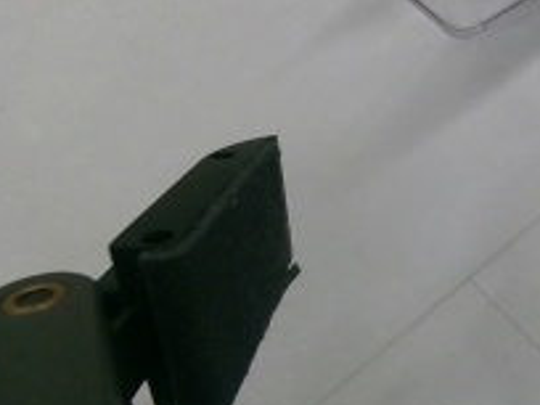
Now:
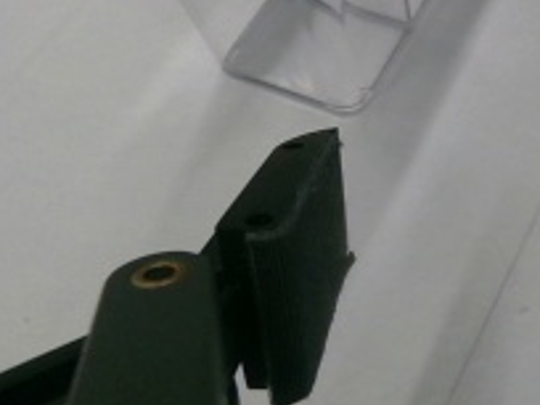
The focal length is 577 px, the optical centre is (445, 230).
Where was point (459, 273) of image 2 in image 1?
out of view
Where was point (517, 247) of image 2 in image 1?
out of view
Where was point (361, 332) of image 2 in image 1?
out of view
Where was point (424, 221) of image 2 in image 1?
out of view
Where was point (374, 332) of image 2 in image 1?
out of view
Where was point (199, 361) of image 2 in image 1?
on the gripper
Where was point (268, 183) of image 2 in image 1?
on the gripper
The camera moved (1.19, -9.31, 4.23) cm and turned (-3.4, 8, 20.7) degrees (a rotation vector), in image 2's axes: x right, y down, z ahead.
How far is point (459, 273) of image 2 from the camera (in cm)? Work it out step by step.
Same point in image 1: out of view, so can't triangulate
Depth by eye ≈ 17.1 cm
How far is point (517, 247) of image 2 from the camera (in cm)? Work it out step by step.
Same point in image 1: out of view, so can't triangulate
Depth by eye ≈ 17.3 cm
